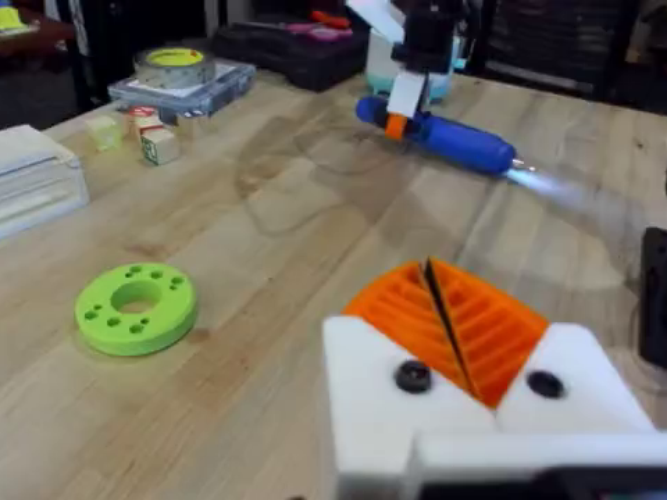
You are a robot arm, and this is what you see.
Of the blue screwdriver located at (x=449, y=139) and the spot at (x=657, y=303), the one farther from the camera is the blue screwdriver located at (x=449, y=139).
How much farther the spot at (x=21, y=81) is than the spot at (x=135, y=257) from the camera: 262.7 cm.
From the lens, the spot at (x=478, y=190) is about 59.4 cm away.
